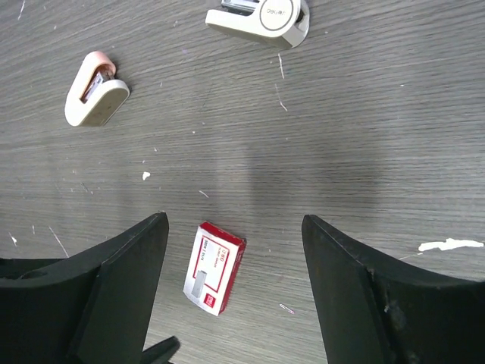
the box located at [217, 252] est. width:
4.1 cm
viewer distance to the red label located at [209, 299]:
24.6 cm
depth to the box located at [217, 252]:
23.4 cm
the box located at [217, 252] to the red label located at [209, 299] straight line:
4.4 cm
